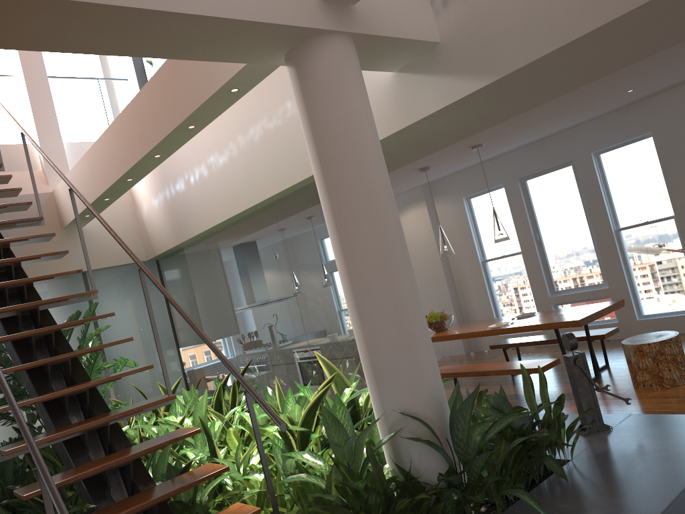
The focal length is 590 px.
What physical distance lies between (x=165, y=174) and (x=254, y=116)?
164cm

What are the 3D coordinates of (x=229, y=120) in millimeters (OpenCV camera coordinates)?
(-876, -1063, 4611)

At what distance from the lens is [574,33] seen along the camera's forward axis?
8.17 ft

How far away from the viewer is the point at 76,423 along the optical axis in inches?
110

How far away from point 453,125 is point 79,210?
138 inches

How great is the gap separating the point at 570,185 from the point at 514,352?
2426mm

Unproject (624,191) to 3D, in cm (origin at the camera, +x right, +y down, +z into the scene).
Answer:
(343, -79, 723)

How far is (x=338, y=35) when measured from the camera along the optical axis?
8.48ft

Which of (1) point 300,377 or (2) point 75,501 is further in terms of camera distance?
(1) point 300,377

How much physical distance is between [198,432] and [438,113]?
6.62 feet

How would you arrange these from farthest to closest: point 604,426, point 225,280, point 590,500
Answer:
point 225,280, point 604,426, point 590,500

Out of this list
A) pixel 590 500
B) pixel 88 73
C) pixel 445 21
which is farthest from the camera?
pixel 88 73

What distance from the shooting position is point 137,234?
6.27m

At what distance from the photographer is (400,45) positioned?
2913mm

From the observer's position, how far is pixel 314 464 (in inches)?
104

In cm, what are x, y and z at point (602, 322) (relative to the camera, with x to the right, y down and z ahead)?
(334, 85, 763)

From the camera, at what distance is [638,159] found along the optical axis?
704 centimetres

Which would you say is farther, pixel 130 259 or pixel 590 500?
pixel 130 259

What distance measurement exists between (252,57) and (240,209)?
219 cm

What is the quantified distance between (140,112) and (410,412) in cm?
279

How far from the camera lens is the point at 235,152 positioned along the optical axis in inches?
182

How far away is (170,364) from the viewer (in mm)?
6301

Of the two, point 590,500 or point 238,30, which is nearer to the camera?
point 238,30
